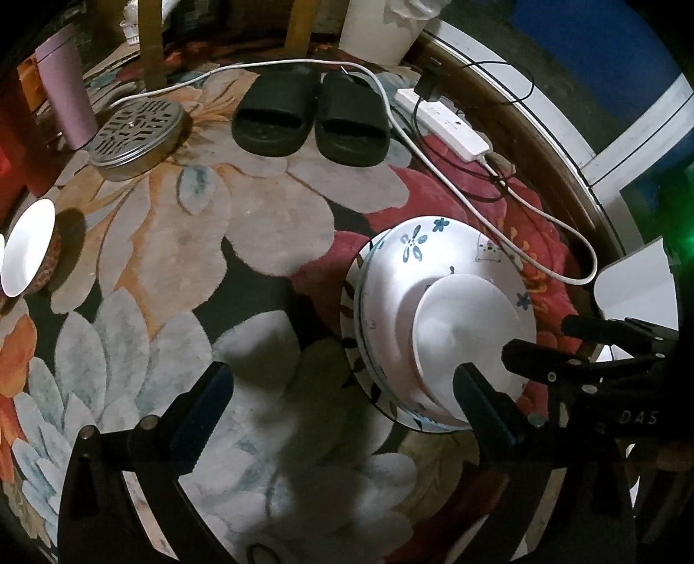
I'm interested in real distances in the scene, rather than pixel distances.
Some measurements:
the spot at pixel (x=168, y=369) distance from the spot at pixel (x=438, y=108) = 0.539 metres
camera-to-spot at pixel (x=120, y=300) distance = 0.180 metres
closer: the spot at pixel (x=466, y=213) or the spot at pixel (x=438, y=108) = The spot at pixel (x=466, y=213)
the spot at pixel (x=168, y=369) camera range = 0.178 metres
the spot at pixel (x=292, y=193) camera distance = 0.264 metres
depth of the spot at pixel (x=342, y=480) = 0.183 metres
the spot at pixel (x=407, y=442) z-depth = 0.208 metres
